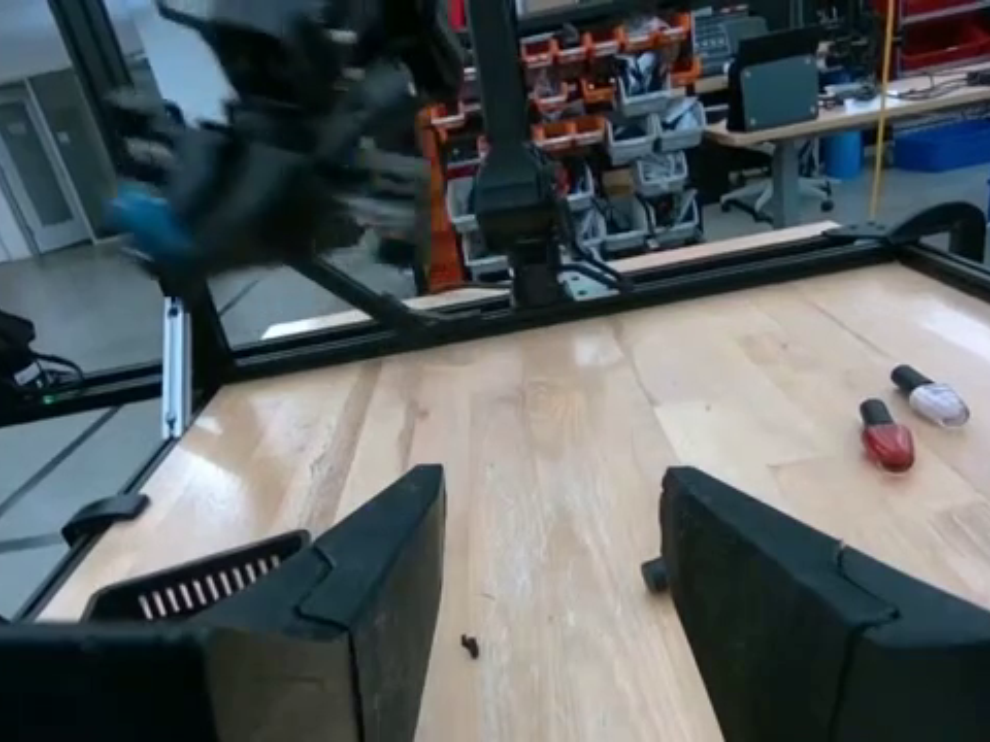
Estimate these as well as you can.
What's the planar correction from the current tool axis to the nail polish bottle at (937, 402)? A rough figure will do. 0.27 m to the right, then 0.11 m down
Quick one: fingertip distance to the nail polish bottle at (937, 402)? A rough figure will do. around 0.41 m
